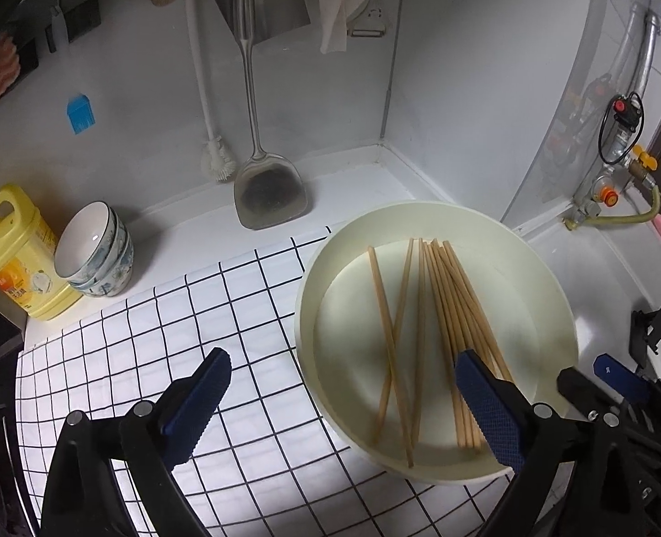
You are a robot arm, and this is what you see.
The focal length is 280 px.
Prompt: Which is the closer of the two, the surface at (387, 454) or the checked cloth seen at (160, 314)?
Response: surface at (387, 454)

Prompt: the depth at the surface at (495, 317) in metres? Roughly is fine. Digits only.
Response: 0.28

Prompt: Please tell me the depth of the surface at (468, 145) as seen from the camera. Give it in metres. Roughly is fine. Digits only.
Response: 0.30

Prompt: which is nearer, the surface at (210, 430) or the surface at (314, 62)
Response: surface at (210, 430)

Prompt: From the camera's point of view, is the surface at (167, 235) or the surface at (531, 421) farther away?
Response: surface at (167, 235)

Prompt: what is distance between the checked cloth seen at (160, 314) and the surface at (495, 317)
Give it in metres. Roughly is fine. Digits only.
Response: 0.40

